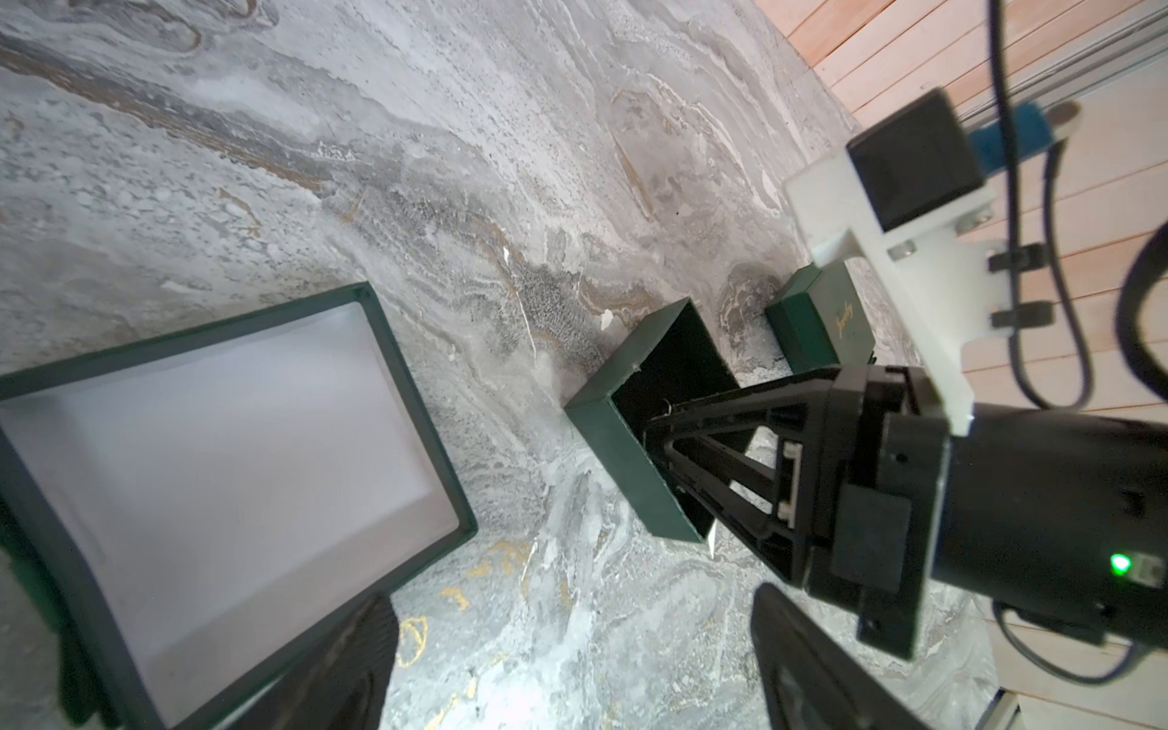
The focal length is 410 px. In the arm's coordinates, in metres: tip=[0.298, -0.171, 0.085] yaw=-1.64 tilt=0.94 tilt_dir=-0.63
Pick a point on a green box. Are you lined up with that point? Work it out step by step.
Green box: pixel (817, 315)
Where the gripper would land if lowered vertically: (460, 567)
Offset right in the image ≈ 0.235 m
Offset up in the image ≈ 0.139 m
Image right, in the arm's axes = (cos(yaw), sin(yaw)) = (cos(-1.64), sin(-1.64)) = (-0.069, -0.998)
Image up, in the arm's axes = (-sin(yaw), cos(yaw)) = (0.998, -0.069)
Move = offset right × image right + offset up × image up = 0.235 × (-0.069, -0.998) + 0.139 × (0.998, -0.069) = (0.123, -0.244) m
New position = tip + move = (0.298, -0.171) + (0.123, -0.244) = (0.421, -0.415) m
Length of the move = √(0.123² + (-0.244)²) = 0.273 m
Lined up (within 0.02 m)? 0.273 ≥ 0.02, so no
